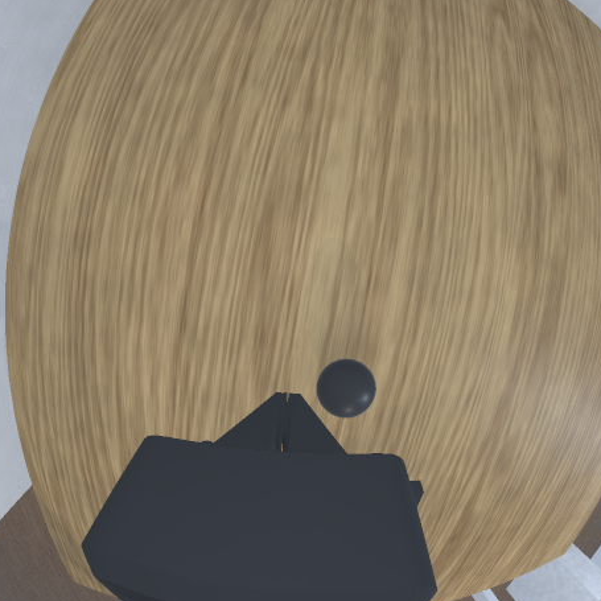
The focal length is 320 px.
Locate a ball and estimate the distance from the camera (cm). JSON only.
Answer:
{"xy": [346, 388], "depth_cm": 19.7}

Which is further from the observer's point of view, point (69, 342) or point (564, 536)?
point (564, 536)

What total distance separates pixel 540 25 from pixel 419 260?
1.335 feet

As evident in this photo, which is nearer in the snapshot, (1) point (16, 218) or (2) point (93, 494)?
(1) point (16, 218)

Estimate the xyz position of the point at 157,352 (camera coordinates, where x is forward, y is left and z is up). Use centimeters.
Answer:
(22.4, 10.9, -3.9)

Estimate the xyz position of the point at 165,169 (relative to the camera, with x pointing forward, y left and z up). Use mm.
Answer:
(209, 102, 97)

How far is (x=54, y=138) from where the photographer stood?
193 mm

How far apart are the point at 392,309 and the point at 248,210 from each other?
0.430 feet

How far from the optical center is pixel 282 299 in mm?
228

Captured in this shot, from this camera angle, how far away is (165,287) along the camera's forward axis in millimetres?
219

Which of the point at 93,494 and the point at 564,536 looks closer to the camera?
the point at 93,494

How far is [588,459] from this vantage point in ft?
0.981

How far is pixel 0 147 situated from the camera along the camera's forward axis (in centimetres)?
27.9

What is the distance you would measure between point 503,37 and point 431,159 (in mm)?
221

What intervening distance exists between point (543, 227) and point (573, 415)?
9.83 inches

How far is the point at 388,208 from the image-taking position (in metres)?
0.227

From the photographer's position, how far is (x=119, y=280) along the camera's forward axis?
0.215 metres

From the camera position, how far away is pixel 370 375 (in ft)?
0.682
